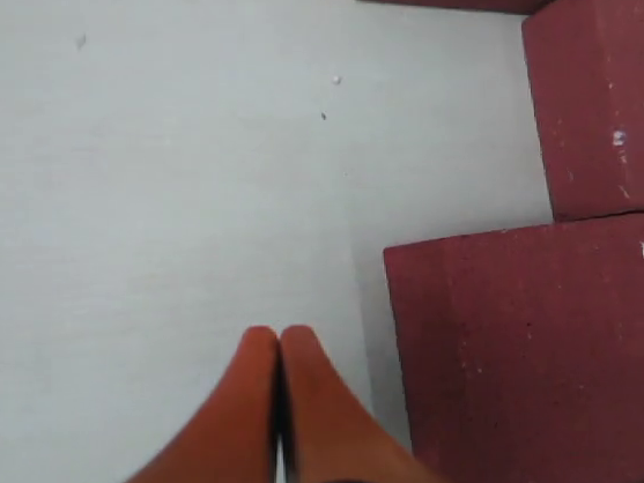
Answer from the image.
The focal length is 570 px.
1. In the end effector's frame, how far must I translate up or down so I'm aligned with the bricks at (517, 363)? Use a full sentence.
In the end effector's frame, the vertical correction needed to align with the bricks at (517, 363) is 6.8cm down.
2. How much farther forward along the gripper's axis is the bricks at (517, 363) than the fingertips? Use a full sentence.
The fingertips would draw even with the bricks at (517, 363) after a forward move of 10.3cm.
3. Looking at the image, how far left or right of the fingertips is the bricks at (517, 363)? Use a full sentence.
The TCP must translate sideways to align with the bricks at (517, 363), by 10.1cm right.
